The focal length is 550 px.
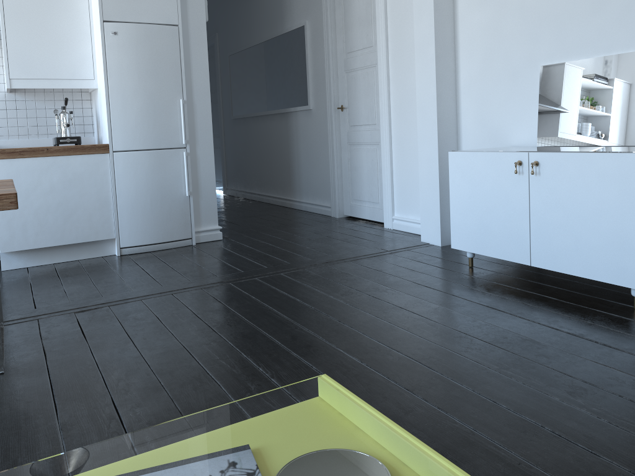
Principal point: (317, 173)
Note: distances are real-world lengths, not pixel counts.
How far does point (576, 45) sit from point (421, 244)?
69.0 inches

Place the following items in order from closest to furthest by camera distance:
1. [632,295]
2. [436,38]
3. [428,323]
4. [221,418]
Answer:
[428,323] < [632,295] < [436,38] < [221,418]

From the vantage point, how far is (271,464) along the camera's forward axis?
8.53 meters

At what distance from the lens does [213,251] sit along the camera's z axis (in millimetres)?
4275

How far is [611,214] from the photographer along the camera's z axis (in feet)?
8.26

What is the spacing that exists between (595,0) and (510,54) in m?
0.64

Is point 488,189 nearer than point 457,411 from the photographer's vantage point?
No

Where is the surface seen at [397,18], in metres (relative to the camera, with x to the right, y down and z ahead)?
(0.68, -1.30, 4.60)

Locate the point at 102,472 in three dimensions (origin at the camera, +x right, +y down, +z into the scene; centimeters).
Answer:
(-302, 422, 768)

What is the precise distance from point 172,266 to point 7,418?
2.05 meters

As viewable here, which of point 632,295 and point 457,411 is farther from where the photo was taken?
point 632,295

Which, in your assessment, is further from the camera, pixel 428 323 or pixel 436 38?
pixel 436 38

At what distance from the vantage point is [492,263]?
3497mm

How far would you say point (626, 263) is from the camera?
247 centimetres

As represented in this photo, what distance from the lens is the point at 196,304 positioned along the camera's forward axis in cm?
292

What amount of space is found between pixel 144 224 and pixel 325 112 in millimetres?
2277

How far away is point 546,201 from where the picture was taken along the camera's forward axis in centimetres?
282

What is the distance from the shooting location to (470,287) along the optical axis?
299 centimetres

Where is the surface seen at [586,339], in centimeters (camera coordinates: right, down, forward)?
(109, 68, 222)

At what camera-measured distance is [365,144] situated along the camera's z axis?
5.25 metres

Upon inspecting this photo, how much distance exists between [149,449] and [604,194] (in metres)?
7.04

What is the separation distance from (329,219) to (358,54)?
5.48ft

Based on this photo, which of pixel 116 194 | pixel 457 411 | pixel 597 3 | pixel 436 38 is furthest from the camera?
pixel 116 194
